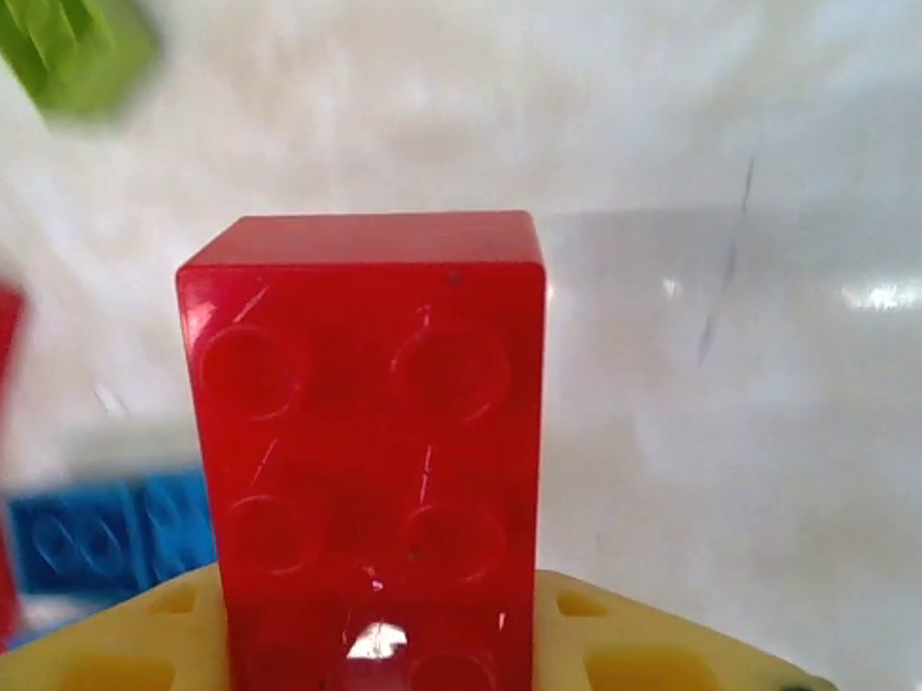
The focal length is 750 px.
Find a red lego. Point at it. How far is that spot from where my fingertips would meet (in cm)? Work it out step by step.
Where the fingertips would meet: pixel (365, 611), depth ~ 9.3 cm
Red lego: pixel (366, 349), depth ~ 7.0 cm
Ahead = object depth - fingertip depth = 7.0 - 9.3 = -2.3 cm
Right of the fingertips ~ 0.0 cm
Down from the fingertips ~ -3.3 cm
Straight-line distance = sqrt(ahead**2 + right**2 + down**2) = sqrt((-2.3)**2 + 0.0**2 + (-3.3)**2) = 4.0 cm
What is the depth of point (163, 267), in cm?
20.8
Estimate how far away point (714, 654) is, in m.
0.069
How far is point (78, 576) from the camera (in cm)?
20.5
